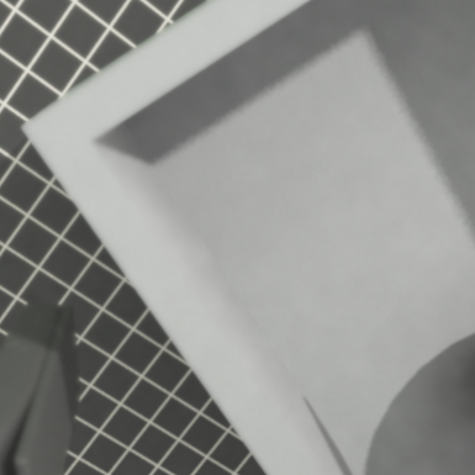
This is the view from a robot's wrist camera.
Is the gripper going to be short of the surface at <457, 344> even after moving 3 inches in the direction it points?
No.
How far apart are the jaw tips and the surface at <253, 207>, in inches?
1.7 inches.
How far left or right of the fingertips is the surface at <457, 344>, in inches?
1.6 inches right.
